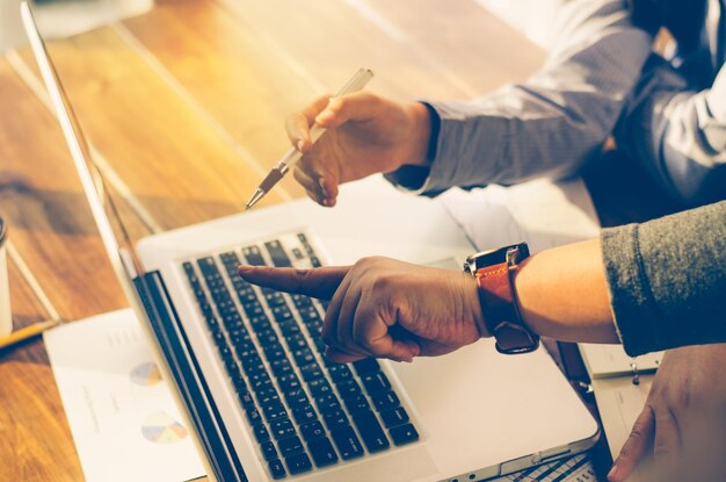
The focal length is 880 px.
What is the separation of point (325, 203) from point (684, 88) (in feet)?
1.66

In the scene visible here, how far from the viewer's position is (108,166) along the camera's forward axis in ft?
3.86

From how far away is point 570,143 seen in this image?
1091 mm

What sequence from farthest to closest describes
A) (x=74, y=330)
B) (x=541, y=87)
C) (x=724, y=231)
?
1. (x=541, y=87)
2. (x=74, y=330)
3. (x=724, y=231)

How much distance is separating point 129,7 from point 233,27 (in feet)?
2.46

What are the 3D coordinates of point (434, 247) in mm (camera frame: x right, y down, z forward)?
(83, 8, 1024)

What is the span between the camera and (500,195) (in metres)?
1.11

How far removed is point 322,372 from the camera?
854 mm

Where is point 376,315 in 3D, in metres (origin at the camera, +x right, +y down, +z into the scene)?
(0.01, 0.07, 0.77)

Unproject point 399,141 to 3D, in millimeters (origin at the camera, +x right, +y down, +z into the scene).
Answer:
(43, -119, 1043)

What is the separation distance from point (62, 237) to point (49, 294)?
10 centimetres

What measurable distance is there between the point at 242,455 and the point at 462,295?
0.80 feet

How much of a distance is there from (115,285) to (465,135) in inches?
17.6

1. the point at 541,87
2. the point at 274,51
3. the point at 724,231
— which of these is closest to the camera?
the point at 724,231

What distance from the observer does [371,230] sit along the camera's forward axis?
3.43 feet

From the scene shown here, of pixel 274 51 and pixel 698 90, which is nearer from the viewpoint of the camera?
pixel 698 90

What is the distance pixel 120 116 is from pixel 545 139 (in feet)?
1.98

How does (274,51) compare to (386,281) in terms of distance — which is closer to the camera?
(386,281)

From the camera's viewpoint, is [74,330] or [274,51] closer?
[74,330]

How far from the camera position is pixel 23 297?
100cm

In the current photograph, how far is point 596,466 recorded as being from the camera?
0.80 metres

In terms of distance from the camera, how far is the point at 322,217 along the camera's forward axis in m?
1.05

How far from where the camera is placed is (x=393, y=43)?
1396mm
